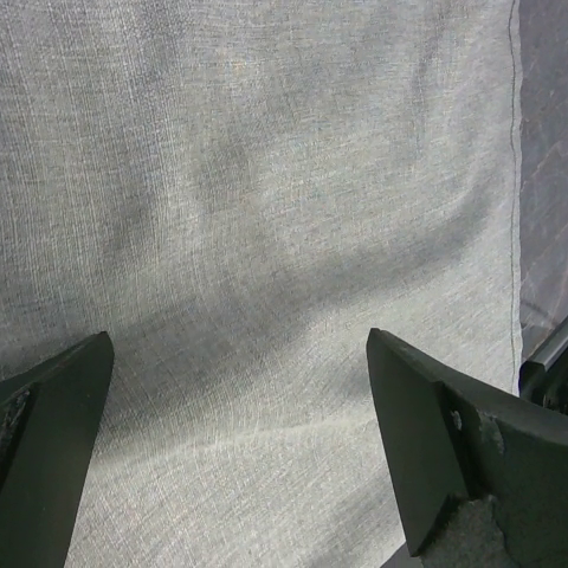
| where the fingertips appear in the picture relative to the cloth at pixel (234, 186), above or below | below |
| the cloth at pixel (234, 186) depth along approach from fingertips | 60 mm |
